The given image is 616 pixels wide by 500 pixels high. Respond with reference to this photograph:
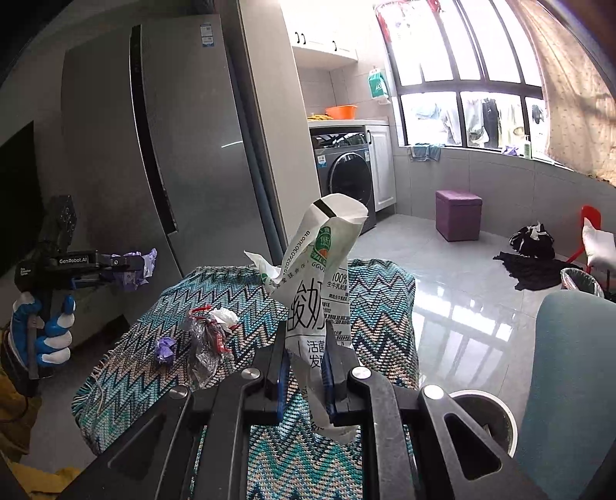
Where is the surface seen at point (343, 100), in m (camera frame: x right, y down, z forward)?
(0.426, -1.797, 2.045)

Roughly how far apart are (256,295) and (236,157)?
34.46 inches

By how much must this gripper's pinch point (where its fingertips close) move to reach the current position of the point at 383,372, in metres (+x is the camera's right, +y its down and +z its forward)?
(0.106, 0.104, 0.157)

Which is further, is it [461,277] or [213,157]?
[461,277]

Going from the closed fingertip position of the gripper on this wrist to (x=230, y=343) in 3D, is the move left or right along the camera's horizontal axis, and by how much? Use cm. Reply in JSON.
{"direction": "left", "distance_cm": 13.2}

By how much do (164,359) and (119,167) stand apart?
92.1 centimetres

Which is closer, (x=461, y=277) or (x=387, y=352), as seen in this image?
(x=387, y=352)

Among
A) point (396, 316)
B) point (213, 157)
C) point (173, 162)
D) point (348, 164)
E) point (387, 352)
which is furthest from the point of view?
point (348, 164)

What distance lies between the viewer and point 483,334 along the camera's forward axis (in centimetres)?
78.9

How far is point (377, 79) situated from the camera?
158.9 centimetres

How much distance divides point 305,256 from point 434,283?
4.276 ft

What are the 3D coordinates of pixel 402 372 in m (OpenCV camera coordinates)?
(0.133, 0.141, 0.277)

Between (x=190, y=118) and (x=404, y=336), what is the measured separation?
3.921ft

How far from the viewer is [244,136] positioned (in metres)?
1.075

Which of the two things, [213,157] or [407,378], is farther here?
[213,157]

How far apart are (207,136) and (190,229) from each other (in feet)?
1.521

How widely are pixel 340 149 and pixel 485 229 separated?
4.528 feet

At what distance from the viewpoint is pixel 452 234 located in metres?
1.515

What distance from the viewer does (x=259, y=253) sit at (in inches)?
52.75

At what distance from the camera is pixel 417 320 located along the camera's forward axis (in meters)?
0.981

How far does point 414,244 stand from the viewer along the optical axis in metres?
1.625

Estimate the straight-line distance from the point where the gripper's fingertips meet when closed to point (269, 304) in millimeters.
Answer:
360

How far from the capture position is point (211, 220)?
3.625 ft

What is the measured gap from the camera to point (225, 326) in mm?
395

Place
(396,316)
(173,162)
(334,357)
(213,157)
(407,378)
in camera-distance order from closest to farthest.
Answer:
(334,357), (407,378), (396,316), (173,162), (213,157)

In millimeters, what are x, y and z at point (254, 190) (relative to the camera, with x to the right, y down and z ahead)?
(-263, -416, 1207)

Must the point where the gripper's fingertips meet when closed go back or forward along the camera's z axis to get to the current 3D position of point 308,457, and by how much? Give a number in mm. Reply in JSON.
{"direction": "forward", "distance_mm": 72}
